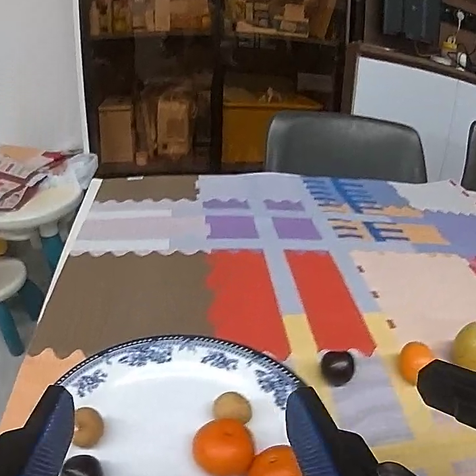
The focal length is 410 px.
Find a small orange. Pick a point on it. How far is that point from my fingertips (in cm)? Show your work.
Where the fingertips would meet: at (179, 396), depth ≈ 13.1 cm
Small orange: at (223, 447), depth ≈ 23.5 cm
Ahead = object depth - fingertip depth = 23.5 - 13.1 = 10.4 cm
Right of the fingertips ≈ 2.7 cm
Down from the fingertips ≈ 6.1 cm
Straight-line distance = √(ahead² + right² + down²) = √(10.4² + 2.7² + 6.1²) = 12.4 cm
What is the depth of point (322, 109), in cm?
124.9
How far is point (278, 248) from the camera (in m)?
0.488
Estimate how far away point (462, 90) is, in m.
0.989
